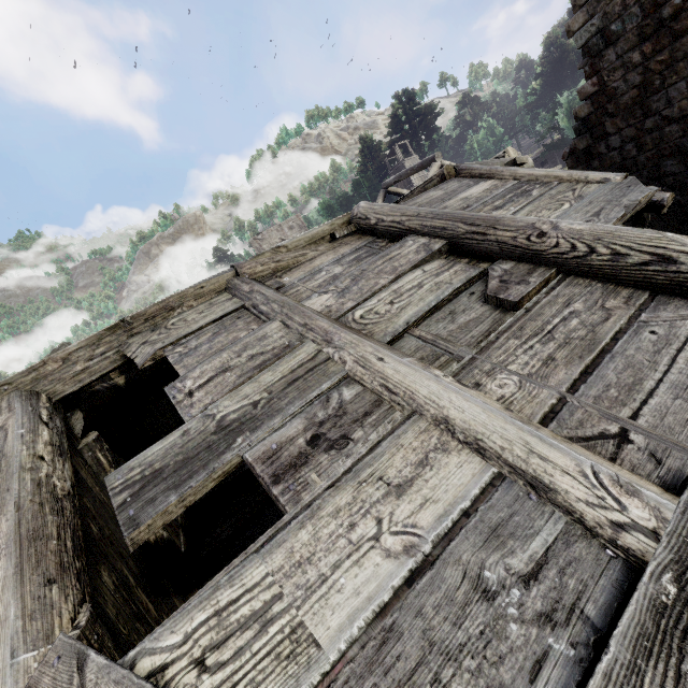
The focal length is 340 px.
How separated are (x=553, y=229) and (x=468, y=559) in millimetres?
2917

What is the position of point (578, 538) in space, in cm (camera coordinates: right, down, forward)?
(103, 85, 151)

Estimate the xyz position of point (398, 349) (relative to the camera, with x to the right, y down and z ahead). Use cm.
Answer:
(43, 5, 269)

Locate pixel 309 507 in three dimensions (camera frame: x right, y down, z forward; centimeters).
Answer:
(-19, 89, 187)

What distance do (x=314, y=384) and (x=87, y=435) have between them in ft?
9.76

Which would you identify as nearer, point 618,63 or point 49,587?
point 49,587

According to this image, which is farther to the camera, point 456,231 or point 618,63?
point 618,63

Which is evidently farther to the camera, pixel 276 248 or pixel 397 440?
pixel 276 248

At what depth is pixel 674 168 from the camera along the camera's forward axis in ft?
30.0

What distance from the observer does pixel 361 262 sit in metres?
4.16

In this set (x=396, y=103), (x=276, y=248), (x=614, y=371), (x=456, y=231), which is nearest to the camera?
(x=614, y=371)

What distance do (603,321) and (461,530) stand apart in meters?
1.90

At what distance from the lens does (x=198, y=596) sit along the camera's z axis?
64.8 inches

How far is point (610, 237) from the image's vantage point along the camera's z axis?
9.29 feet

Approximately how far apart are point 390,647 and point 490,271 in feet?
9.78

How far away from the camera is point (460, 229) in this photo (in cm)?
376

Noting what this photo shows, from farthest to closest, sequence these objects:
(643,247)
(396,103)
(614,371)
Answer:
(396,103) → (643,247) → (614,371)

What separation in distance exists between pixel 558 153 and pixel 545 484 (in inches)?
1932

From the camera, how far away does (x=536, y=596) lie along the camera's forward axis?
1384mm

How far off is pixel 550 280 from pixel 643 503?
6.95 ft

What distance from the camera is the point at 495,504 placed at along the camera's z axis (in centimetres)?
169

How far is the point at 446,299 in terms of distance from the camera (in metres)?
3.15

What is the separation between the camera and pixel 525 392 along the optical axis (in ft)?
7.09
